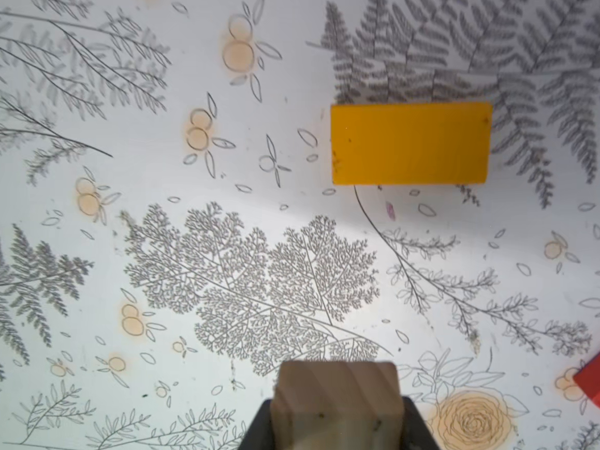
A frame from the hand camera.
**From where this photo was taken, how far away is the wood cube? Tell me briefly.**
Depth: 78 mm.

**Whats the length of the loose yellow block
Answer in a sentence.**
It's about 60 mm long.

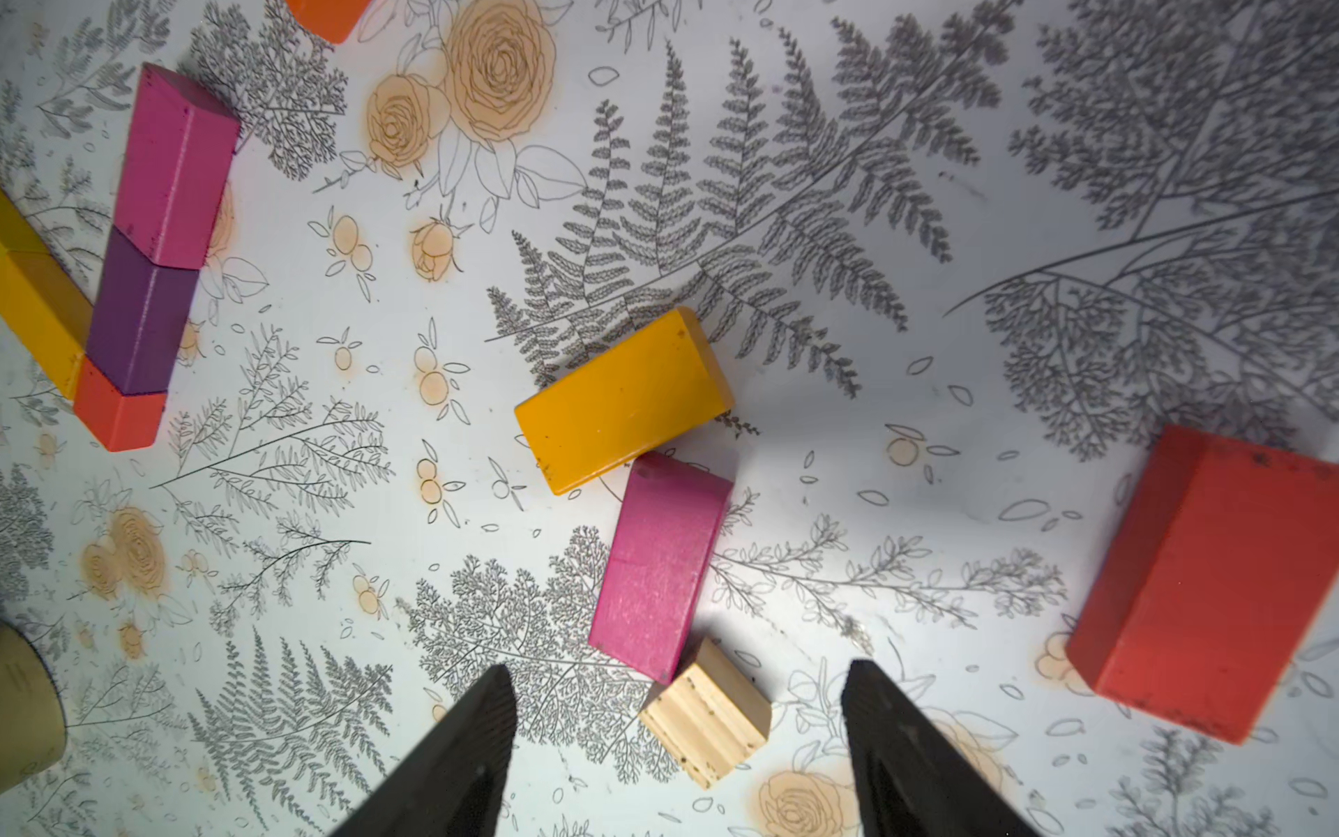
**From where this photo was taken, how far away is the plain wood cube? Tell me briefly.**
Depth: 140 mm.

